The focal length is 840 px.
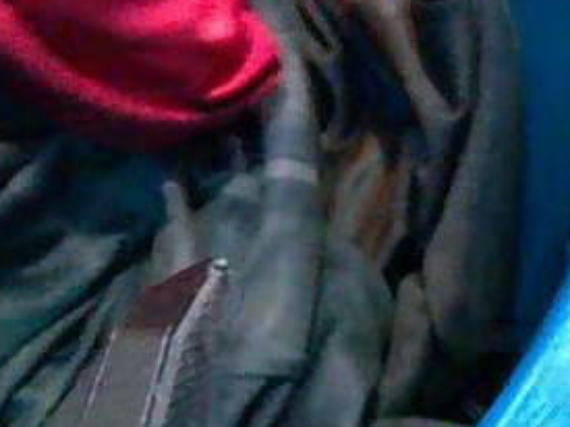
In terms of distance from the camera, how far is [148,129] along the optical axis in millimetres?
228

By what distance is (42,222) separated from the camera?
0.233m

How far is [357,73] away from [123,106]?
75 millimetres

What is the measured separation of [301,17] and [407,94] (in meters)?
0.056

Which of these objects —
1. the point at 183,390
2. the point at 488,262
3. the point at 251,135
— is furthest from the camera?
the point at 251,135

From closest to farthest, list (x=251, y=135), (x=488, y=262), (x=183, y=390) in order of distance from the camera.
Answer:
(x=183, y=390) < (x=488, y=262) < (x=251, y=135)

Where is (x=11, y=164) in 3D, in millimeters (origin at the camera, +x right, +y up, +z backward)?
(-70, 13, -221)

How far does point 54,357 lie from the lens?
231mm

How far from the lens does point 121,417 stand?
0.079 meters

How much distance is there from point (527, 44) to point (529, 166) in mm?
33

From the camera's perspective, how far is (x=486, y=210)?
207 millimetres

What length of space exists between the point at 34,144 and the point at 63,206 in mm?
20

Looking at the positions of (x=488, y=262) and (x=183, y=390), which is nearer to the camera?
(x=183, y=390)

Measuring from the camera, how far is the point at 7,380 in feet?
0.726

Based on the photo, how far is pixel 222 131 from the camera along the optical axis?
242 mm

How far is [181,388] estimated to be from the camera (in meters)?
0.085

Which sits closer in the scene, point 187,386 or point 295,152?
point 187,386

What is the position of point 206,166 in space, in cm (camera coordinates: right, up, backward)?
(-2.2, 1.3, -24.2)

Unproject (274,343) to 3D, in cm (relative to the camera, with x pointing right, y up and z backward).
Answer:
(-0.2, -2.9, -19.2)

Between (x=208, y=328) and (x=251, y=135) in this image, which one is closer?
(x=208, y=328)

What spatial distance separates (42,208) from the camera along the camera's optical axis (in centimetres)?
23.1

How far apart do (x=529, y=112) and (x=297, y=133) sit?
64 mm

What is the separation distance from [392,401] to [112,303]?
8.9 cm
